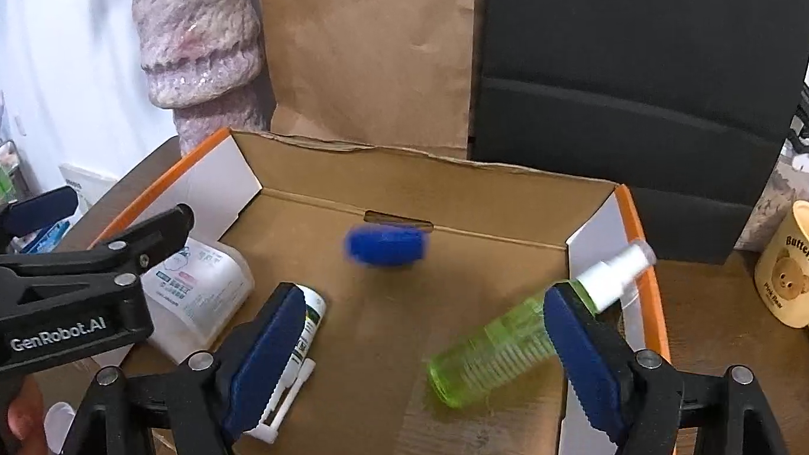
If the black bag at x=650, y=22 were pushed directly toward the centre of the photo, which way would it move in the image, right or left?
left
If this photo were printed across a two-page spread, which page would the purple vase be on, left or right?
left
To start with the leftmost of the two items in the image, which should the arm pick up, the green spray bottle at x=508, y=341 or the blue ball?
the blue ball
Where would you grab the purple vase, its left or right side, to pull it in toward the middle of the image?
right
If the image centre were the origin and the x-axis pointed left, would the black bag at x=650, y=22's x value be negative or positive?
negative
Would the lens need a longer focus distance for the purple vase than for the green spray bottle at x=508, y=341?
yes
